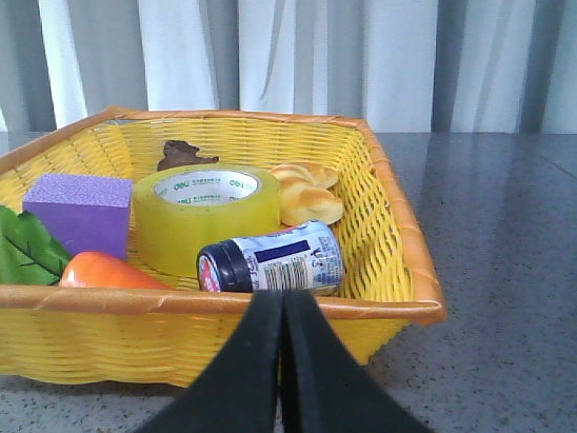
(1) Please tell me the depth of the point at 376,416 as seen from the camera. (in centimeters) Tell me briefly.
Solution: Maybe 7 cm.
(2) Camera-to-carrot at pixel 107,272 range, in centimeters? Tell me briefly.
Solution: Somewhere near 28 cm.
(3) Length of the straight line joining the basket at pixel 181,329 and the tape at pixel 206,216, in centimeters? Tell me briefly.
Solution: That's roughly 13 cm.
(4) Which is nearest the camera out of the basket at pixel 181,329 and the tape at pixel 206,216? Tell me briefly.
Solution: That's the basket.
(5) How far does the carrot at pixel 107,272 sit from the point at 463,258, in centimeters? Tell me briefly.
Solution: Just about 27 cm.
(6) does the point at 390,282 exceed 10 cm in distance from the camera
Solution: yes
